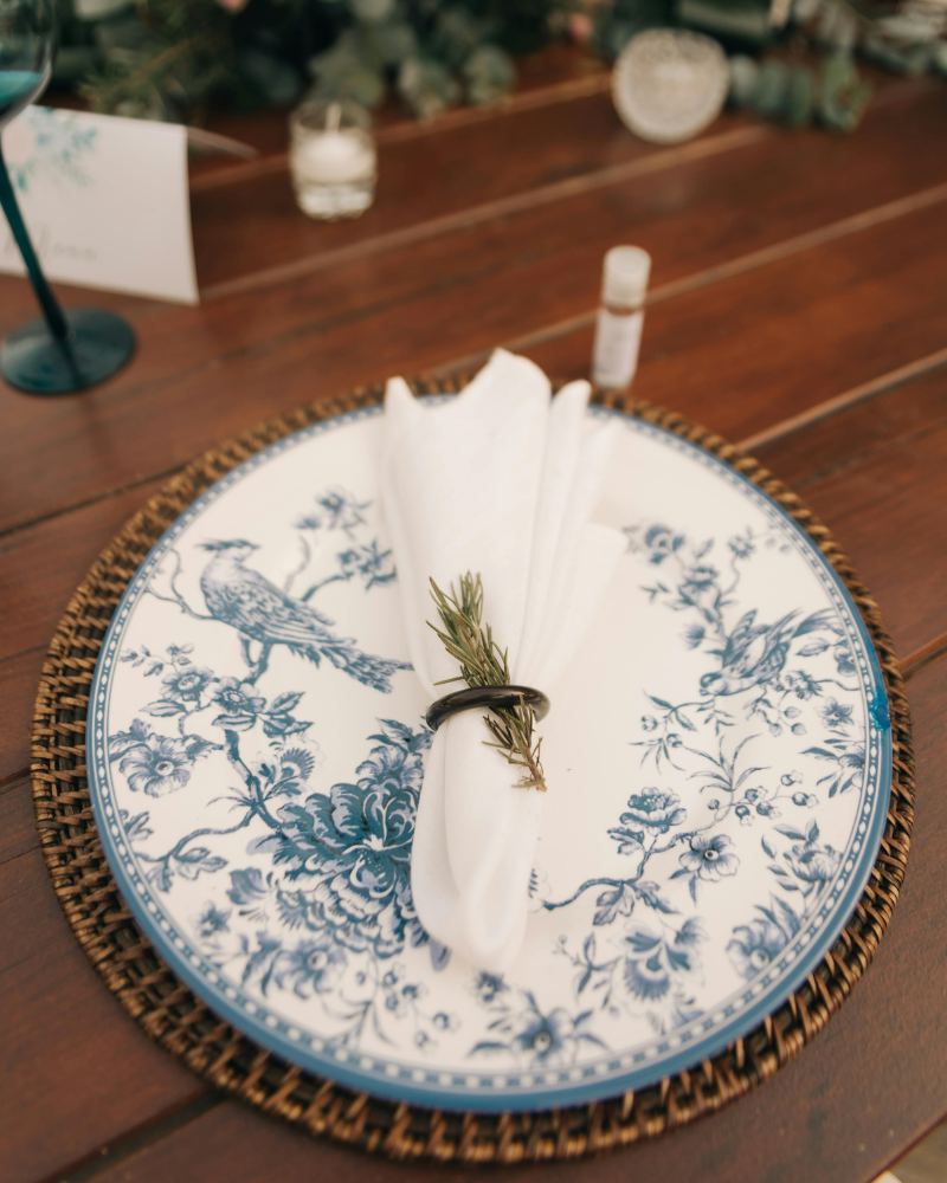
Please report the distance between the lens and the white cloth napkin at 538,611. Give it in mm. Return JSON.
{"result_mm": 416}
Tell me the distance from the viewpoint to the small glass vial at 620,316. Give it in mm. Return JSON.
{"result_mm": 524}
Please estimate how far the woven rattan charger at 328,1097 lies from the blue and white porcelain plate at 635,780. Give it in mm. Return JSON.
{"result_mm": 145}
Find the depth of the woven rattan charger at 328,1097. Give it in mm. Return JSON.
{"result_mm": 340}
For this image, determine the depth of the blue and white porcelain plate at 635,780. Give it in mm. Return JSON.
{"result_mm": 401}
